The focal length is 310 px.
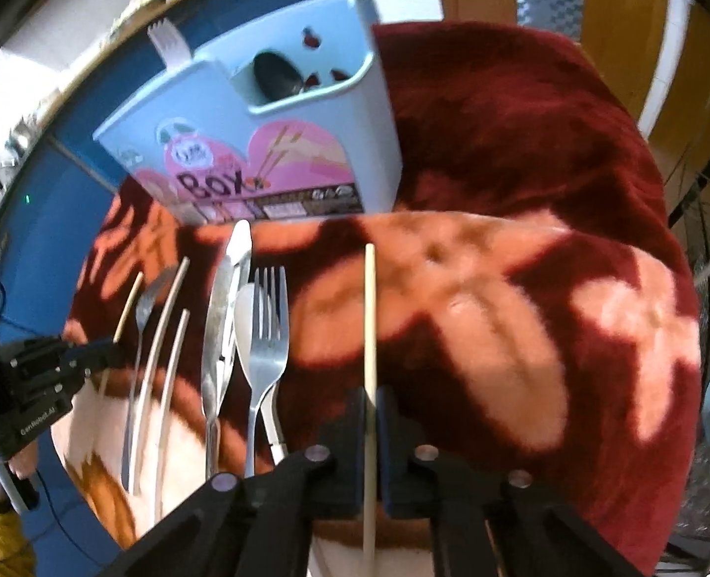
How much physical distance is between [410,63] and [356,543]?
339mm

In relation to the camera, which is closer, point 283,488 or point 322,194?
point 283,488

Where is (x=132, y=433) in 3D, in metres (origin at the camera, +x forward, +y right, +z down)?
(0.156, -0.162, 0.098)

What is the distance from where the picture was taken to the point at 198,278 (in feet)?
0.60

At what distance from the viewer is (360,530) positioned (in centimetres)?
9.8

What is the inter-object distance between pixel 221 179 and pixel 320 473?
15.5 cm

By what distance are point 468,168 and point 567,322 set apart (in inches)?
4.29

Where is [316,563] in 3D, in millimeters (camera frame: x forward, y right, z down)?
(93, -19, 121)

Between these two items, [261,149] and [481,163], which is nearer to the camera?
[261,149]

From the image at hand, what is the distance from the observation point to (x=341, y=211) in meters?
0.17

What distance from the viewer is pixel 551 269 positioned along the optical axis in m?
0.12

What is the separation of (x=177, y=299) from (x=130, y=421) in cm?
9.9

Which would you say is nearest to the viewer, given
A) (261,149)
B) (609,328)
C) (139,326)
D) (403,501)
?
(403,501)

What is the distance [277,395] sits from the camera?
0.13 m

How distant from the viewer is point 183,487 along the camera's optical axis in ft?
0.42

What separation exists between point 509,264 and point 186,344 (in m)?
0.18

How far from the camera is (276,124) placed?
0.386 feet

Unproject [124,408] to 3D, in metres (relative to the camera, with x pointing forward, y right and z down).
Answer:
(0.167, -0.176, 0.084)

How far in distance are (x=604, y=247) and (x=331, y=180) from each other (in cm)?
14.3

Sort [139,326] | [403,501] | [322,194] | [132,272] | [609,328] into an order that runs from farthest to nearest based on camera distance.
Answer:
[132,272], [139,326], [322,194], [609,328], [403,501]

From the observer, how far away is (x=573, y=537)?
0.04 metres

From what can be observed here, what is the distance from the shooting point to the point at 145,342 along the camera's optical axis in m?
0.18

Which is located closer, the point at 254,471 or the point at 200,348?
the point at 254,471
